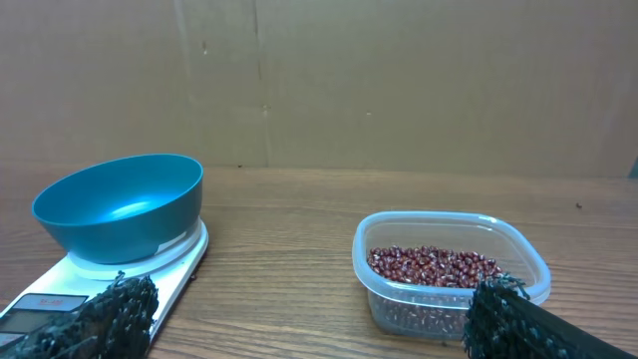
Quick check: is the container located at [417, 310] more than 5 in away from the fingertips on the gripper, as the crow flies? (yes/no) Yes.
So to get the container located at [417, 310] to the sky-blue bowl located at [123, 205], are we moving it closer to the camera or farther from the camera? Farther.
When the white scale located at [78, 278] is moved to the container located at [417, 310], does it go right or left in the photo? Right.
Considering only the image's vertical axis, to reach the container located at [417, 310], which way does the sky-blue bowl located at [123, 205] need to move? Down.
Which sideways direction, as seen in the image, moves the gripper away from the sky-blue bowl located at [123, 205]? Right.
